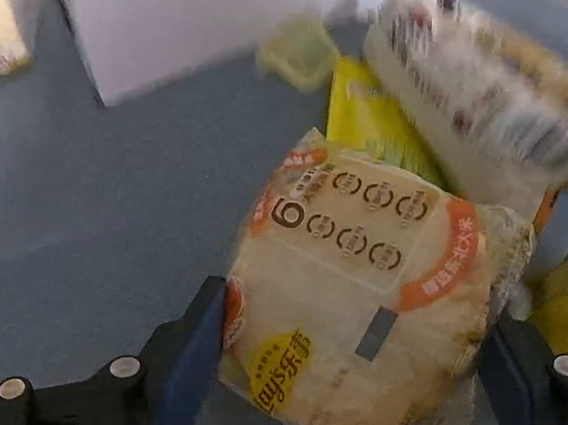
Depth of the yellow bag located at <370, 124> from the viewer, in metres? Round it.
0.20 metres.
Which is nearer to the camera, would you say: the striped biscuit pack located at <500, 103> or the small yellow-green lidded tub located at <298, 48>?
The striped biscuit pack is closer to the camera.
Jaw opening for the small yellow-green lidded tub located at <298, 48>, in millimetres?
Just about 40 millimetres.
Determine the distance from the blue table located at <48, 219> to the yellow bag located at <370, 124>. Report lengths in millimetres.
Around 160 millimetres, point to point.
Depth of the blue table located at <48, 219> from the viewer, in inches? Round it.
I'd say 6 inches.
